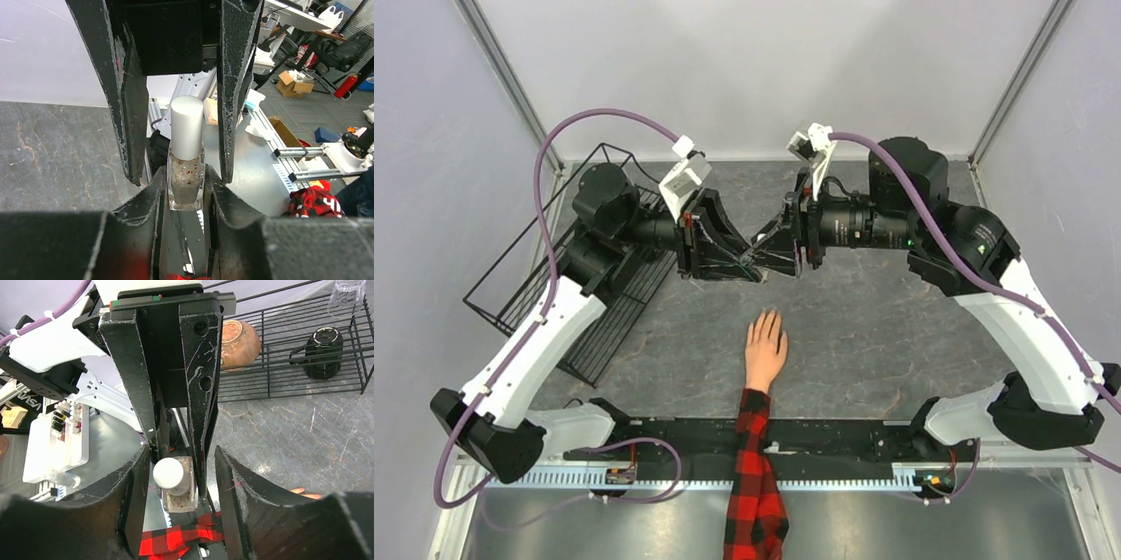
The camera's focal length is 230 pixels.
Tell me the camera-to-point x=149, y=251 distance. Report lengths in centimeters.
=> about 6.4 cm
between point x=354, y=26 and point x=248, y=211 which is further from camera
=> point x=354, y=26
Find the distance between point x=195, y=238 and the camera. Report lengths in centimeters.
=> about 56.9 cm
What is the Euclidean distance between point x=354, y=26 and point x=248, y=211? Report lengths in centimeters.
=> about 509.3 cm
